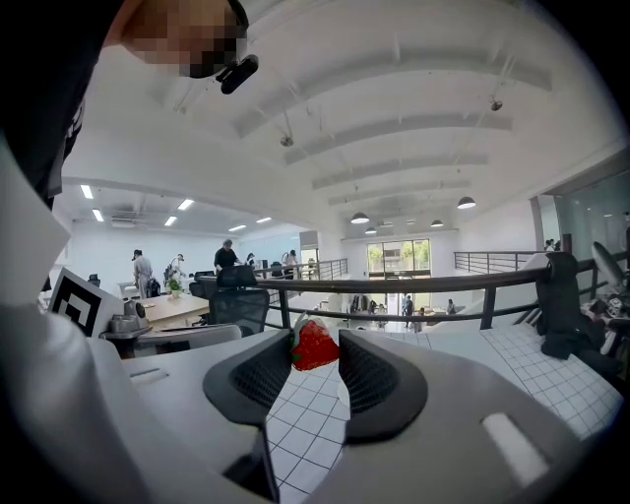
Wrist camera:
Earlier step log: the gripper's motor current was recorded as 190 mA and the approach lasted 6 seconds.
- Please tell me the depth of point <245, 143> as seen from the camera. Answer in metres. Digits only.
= 2.40
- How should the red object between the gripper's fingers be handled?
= Gently, with light pressure
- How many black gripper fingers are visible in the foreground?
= Two
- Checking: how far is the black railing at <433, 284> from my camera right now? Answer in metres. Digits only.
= 0.66
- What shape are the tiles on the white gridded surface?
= The tiles on the white gridded surface are square.
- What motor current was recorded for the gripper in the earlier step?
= The recorded motor current was 190 mA.
